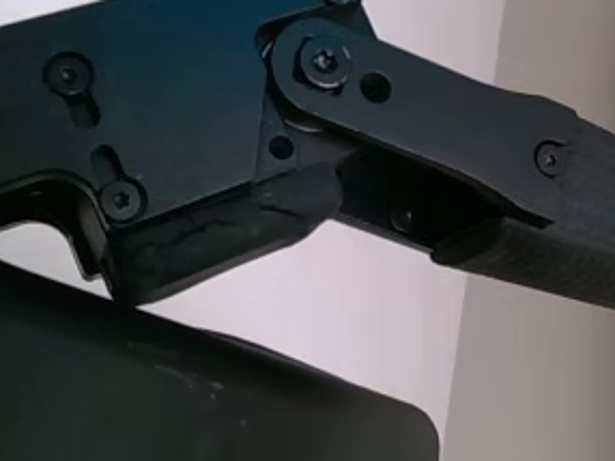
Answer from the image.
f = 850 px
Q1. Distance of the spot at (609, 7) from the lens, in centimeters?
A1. 81.0 cm

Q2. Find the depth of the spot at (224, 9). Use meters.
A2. 0.087 m

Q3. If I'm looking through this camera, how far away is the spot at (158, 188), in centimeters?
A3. 8.1 cm

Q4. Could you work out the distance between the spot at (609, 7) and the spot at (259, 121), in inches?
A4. 32.0 in

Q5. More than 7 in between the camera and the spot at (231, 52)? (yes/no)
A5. no

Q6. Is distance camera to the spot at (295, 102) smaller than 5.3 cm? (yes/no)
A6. no

